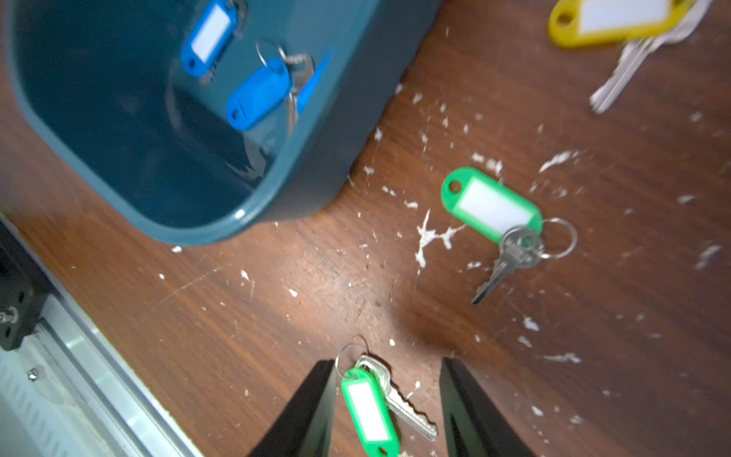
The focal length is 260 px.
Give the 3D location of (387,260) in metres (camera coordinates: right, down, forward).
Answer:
(0.005, 0.015, 0.137)

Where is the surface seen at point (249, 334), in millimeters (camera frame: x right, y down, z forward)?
(-82, 62, 162)

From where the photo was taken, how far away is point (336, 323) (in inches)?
5.70

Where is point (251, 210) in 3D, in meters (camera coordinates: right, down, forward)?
(-0.040, -0.006, 0.081)

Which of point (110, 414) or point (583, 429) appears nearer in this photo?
point (583, 429)

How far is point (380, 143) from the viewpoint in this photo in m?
0.138

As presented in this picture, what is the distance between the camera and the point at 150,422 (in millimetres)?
186

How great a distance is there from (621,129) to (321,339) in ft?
0.569

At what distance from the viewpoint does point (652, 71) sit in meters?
0.107

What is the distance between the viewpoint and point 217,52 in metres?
0.162

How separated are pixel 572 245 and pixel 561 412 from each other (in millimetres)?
70

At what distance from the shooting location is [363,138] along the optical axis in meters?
0.126

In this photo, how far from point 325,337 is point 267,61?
0.156m

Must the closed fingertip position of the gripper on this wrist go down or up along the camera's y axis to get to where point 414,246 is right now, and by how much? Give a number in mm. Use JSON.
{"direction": "up", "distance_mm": 43}

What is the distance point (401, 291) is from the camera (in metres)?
0.135

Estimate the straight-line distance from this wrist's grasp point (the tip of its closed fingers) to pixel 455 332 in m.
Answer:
0.047

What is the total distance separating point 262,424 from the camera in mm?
159

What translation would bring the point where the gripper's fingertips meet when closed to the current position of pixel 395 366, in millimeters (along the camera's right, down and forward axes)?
(4, 16, 41)

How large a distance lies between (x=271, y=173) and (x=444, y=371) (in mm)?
86

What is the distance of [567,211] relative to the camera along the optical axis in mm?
115

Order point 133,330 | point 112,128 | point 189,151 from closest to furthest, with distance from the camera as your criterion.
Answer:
point 112,128 → point 189,151 → point 133,330

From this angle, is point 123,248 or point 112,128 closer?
point 112,128

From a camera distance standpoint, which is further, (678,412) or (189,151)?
(189,151)

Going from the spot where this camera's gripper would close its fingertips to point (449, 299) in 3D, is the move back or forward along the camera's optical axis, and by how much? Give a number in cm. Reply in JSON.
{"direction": "forward", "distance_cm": 3.4}

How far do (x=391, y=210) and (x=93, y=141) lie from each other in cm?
13.5

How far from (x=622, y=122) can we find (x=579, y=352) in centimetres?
9.5

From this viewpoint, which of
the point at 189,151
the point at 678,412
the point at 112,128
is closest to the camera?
the point at 678,412
